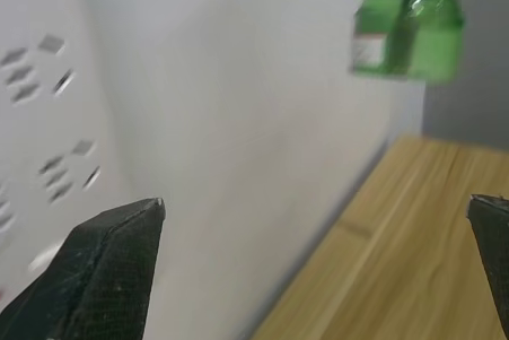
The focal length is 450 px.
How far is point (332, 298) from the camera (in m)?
0.41
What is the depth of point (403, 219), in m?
0.49
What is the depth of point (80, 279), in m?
0.07
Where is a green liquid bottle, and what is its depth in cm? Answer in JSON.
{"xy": [410, 22], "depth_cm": 16.0}
